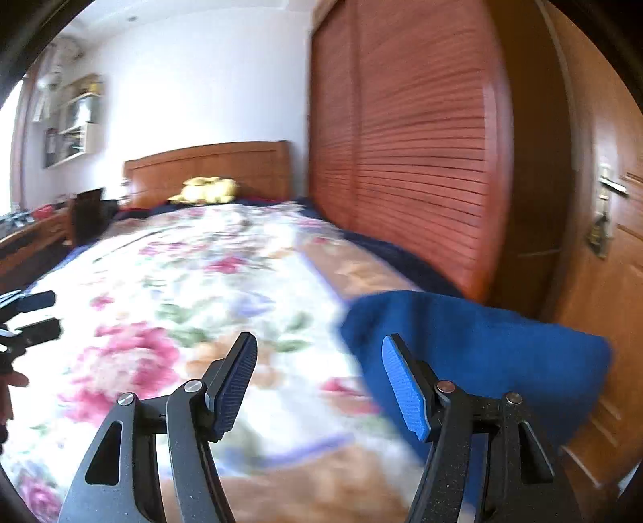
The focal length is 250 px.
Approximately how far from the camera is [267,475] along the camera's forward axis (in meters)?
0.212

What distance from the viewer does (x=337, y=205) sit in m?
1.231

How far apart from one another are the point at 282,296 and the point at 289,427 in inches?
13.62

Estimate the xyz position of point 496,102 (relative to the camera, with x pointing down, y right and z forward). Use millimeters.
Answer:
(-326, 337, 291)

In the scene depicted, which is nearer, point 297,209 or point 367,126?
point 367,126

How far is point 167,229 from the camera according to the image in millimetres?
1260

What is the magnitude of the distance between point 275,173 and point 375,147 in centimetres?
122.1

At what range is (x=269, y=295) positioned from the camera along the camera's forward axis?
0.591 m

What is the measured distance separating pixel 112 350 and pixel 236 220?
1080 millimetres

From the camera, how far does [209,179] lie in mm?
1590

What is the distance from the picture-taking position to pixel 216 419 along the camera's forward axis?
0.066 meters

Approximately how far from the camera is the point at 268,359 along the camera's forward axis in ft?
1.323

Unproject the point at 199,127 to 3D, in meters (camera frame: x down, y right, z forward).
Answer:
(-1.190, -0.968, 1.583)

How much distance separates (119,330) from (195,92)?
6.496 ft

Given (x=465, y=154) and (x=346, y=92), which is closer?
(x=465, y=154)

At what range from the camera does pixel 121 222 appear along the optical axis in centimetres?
132.9

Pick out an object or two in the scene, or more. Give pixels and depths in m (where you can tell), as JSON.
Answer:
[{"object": "yellow plush toy", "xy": [205, 189], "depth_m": 1.537}, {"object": "desk", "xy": [32, 237]}, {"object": "garment", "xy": [482, 346]}, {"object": "wooden headboard", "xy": [209, 165], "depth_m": 1.667}]

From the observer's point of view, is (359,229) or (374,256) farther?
(359,229)
